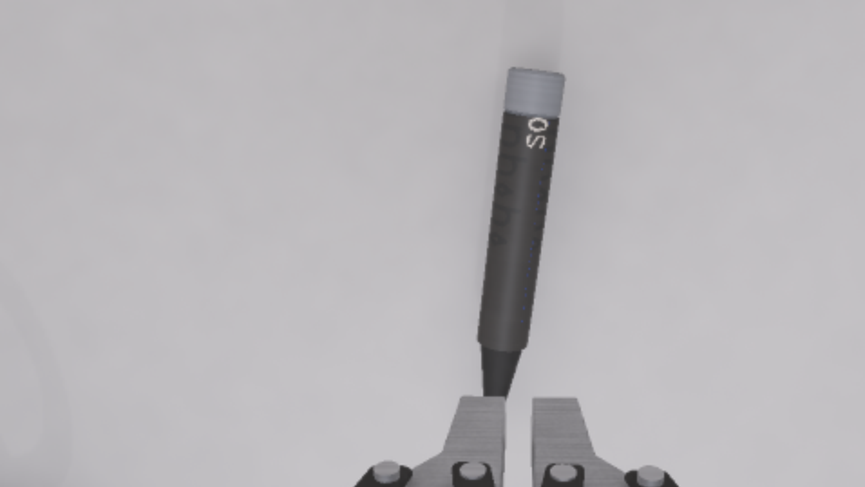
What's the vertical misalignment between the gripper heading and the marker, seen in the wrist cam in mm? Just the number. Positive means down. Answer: -16
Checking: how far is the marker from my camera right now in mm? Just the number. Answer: 247
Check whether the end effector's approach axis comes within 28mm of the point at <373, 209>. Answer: Nope
